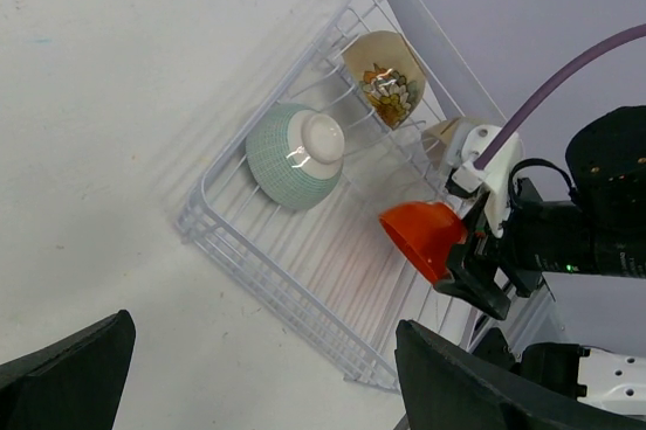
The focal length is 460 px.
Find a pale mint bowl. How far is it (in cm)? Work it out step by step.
Pixel: (274, 158)
Opposite edges: (249, 133), (338, 177)
Size in the image = √((338 - 249)² + (177 - 133)²) = 99 px
Physical size ≈ 9.9 cm
Distance from the camera = focal length · physical size / size in the image = 460 · 9.9 / 99 = 46.0 cm
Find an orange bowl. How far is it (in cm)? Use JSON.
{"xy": [425, 229], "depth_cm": 45.3}
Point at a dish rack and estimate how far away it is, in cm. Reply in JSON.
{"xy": [323, 266], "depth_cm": 51.9}
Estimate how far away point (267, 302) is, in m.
0.47
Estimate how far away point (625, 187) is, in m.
0.26
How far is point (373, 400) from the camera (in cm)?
52.7
